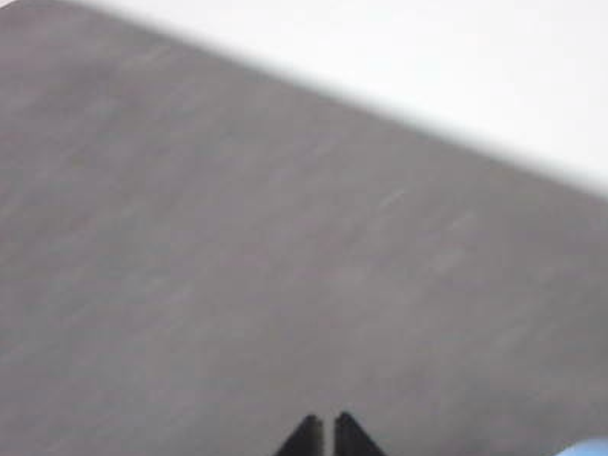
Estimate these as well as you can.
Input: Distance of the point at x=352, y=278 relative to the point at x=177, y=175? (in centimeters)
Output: 14.4 centimeters
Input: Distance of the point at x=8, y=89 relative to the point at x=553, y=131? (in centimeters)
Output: 51.9 centimeters
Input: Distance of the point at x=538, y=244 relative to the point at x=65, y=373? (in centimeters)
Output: 41.2 centimeters
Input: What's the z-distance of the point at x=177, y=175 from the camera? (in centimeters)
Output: Its depth is about 49.0 centimeters.
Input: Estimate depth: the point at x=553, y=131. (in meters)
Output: Depth: 0.731 meters.
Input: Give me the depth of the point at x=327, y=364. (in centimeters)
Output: 36.8 centimeters.
